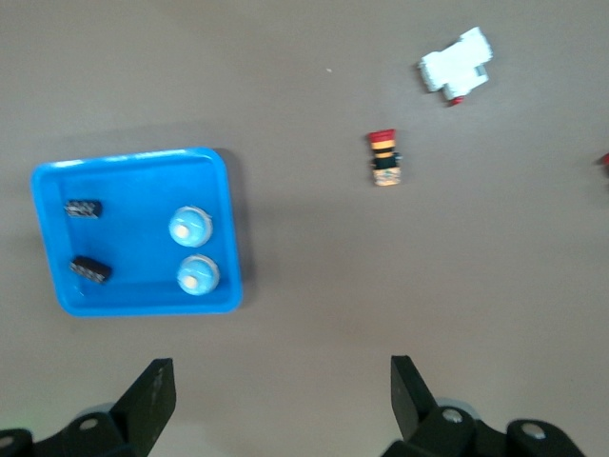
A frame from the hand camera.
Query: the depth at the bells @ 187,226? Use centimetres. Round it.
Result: 56 centimetres.
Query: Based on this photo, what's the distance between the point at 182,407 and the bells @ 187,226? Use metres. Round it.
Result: 0.36 metres or so.
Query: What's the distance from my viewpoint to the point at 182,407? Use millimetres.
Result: 682 millimetres, roughly.
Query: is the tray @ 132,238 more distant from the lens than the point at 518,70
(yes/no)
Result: Yes.
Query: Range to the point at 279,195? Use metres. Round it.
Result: Roughly 0.57 metres.
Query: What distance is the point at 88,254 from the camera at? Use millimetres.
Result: Somewhere near 636 millimetres.
